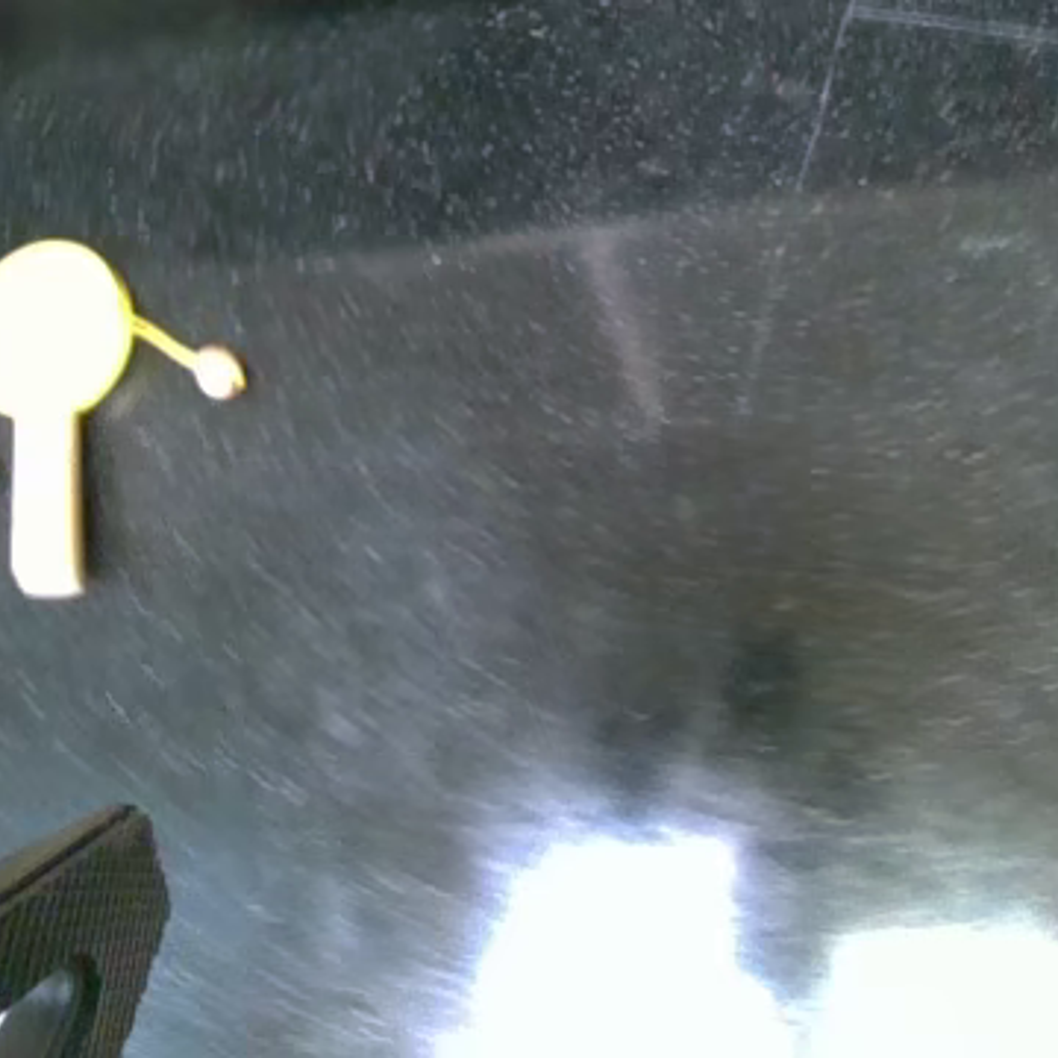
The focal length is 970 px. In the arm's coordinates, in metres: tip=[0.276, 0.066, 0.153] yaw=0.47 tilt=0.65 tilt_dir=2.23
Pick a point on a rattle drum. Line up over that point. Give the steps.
Rattle drum: at (39, 415)
Going straight down, the gripper lands at: (704, 743)
Offset right in the picture: about -0.189 m
Offset up in the picture: about 0.085 m
Picture right, in the arm's axes = (cos(yaw), sin(yaw)) = (cos(0.47), sin(0.47)) = (0.892, 0.453)
Picture up, in the arm's axes = (-sin(yaw), cos(yaw)) = (-0.453, 0.892)
Move = offset right * picture right + offset up * picture up = -0.189 * (0.892, 0.453) + 0.085 * (-0.453, 0.892) = (-0.207, -0.010) m
Goal = tip + move = (0.276, 0.066) + (-0.207, -0.010) = (0.069, 0.056) m
Distance to move = sqrt((-0.207)^2 + (-0.010)^2) = 0.207 m
Lined up to begin with (within 0.02 m)? 0.207 >= 0.02, so no
